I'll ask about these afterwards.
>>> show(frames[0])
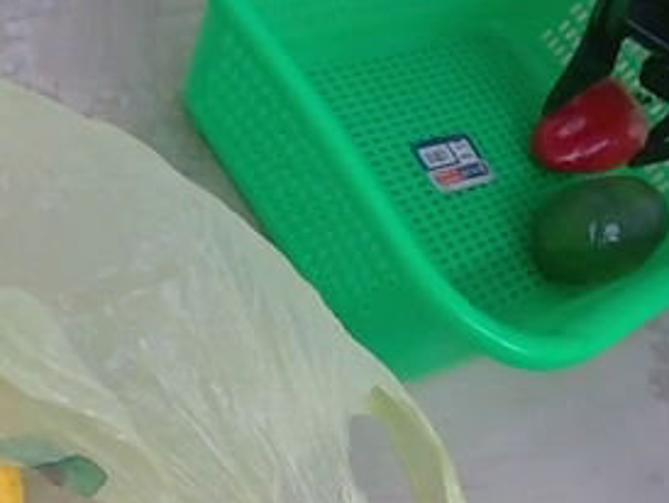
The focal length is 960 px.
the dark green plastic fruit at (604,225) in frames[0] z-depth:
54 centimetres
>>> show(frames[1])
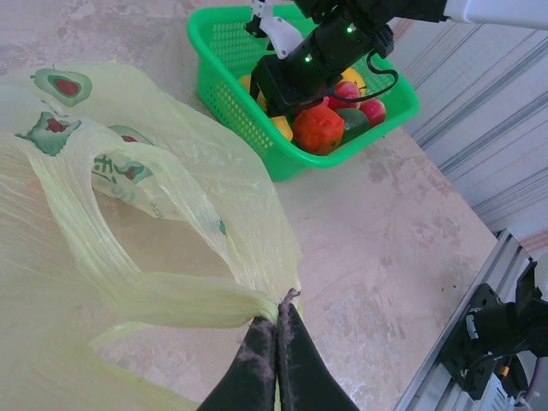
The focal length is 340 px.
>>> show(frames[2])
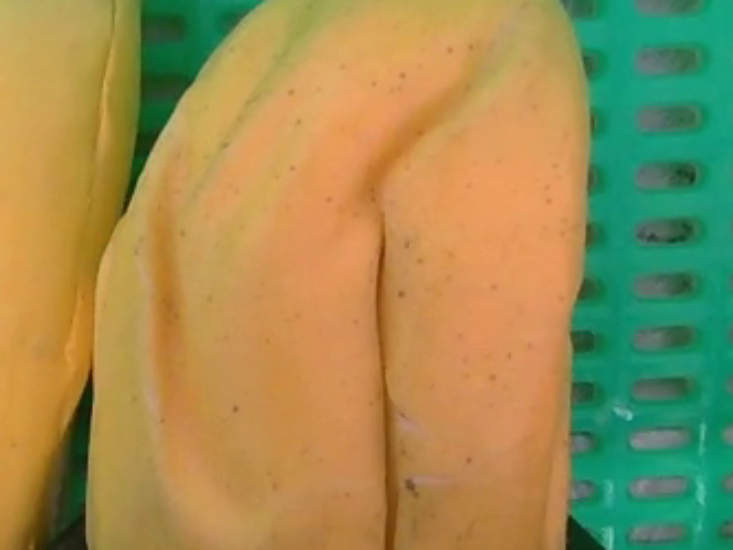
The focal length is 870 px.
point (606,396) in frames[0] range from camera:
55 centimetres
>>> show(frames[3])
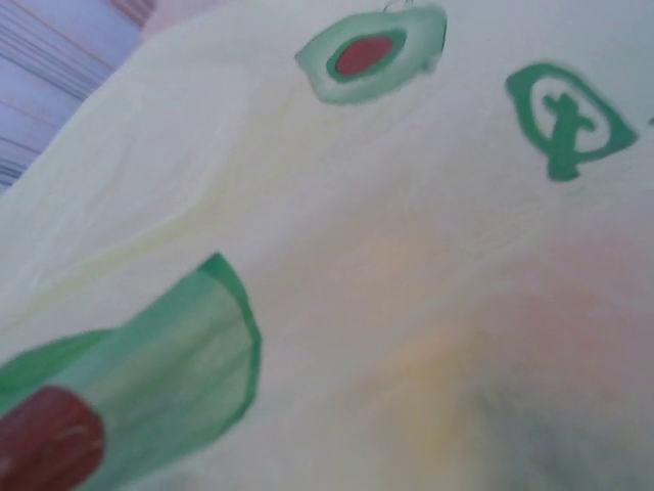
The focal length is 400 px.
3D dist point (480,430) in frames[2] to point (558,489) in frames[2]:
1 centimetre
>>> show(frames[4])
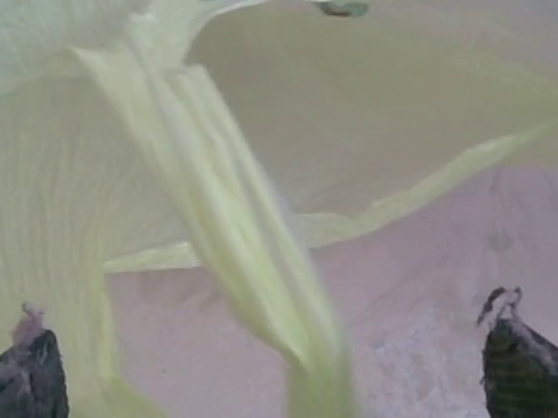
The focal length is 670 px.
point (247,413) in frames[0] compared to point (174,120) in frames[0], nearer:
point (247,413) in frames[0]
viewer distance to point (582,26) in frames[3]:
21 centimetres
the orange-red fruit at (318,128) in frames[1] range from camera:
47 centimetres
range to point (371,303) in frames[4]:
41 centimetres
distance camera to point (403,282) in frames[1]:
48 centimetres
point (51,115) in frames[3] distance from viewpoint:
42 centimetres
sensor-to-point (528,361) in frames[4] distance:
8 centimetres
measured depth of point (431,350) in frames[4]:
41 centimetres
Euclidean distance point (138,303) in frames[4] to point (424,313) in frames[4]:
18 centimetres
